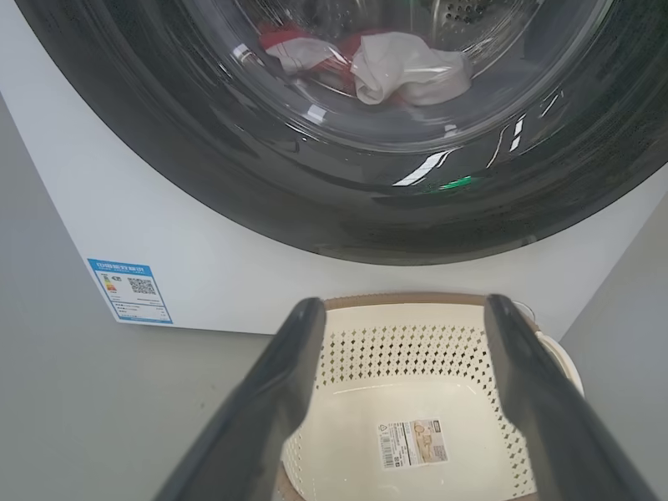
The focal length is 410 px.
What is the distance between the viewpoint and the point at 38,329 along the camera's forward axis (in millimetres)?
597

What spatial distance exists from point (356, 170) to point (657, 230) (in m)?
0.885

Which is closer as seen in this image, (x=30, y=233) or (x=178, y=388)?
(x=178, y=388)

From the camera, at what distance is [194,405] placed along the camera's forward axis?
522 millimetres

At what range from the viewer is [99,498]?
0.444 meters

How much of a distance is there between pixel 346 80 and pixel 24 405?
51.8 cm

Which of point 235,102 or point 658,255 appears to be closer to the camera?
point 235,102

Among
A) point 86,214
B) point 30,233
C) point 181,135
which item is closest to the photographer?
point 181,135

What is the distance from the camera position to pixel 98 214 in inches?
17.79

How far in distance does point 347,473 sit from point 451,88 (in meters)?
0.431

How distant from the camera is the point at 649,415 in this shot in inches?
20.00

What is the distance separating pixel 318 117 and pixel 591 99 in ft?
0.740

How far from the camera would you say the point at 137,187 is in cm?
42.3

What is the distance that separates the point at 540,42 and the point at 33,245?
0.761 metres

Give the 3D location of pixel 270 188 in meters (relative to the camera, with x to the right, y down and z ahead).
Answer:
(-0.051, -0.051, 0.361)

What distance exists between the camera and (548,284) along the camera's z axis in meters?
0.455

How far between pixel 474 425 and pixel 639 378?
0.970ft

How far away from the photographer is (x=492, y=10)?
13.60 inches

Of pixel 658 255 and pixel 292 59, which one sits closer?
pixel 292 59

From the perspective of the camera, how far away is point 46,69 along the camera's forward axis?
1.150 feet

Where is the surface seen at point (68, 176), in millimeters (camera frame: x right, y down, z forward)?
(-242, -67, 422)

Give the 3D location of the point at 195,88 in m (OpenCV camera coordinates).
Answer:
(-0.101, -0.120, 0.330)

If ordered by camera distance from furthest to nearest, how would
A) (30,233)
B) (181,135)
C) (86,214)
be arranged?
(30,233), (86,214), (181,135)
